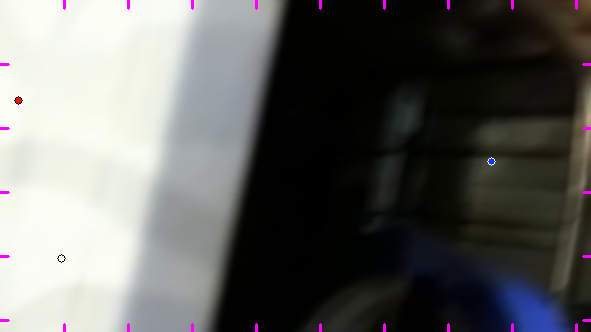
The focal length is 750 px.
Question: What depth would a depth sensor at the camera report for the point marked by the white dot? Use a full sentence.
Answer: Along the camera's viewing axis, the point marked by the white dot is 11.3 centimeters out.

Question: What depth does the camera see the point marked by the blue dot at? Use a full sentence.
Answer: The point marked by the blue dot sits 27.8 centimeters from the camera.

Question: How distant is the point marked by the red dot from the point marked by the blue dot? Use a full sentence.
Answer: Between the point marked by the blue dot and the point marked by the red dot, the distance is 18.6 centimeters.

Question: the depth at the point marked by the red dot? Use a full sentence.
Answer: Measured from the camera, the point marked by the red dot is 13.4 centimeters away.

